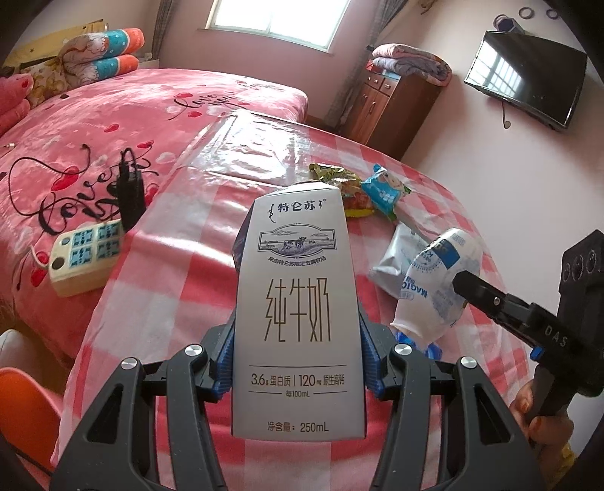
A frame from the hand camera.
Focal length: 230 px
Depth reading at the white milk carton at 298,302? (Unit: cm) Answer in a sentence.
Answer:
It's about 9.6 cm away.
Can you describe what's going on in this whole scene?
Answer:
A black gripper is holding a carton over a covered table in a bedroom, with a few crinkly packages lying nearby. A bed with a pink cover and a power strip on it is to the left. A window, a wooden cabinet and a wall-mounted TV are in the background.
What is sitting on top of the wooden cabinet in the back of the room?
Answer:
Folded bedding
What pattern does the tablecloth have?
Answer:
Red and white checks
